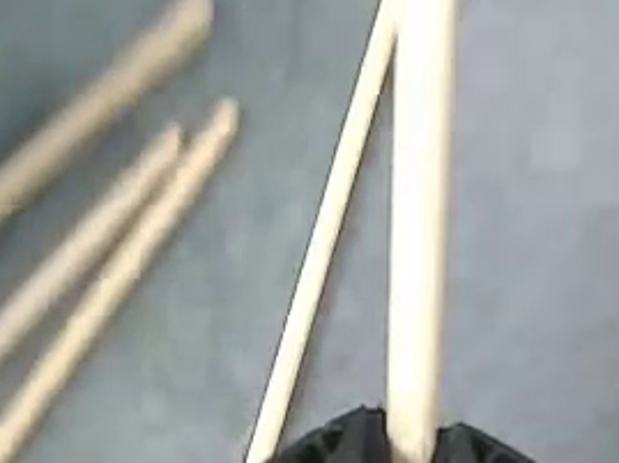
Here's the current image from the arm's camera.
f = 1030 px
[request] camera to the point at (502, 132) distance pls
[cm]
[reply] 25 cm
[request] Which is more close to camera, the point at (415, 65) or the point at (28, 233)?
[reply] The point at (415, 65)
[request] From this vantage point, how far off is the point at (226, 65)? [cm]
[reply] 25 cm
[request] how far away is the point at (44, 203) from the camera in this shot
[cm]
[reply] 25 cm
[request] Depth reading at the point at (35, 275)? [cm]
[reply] 25 cm
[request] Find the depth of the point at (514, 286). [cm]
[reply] 25 cm
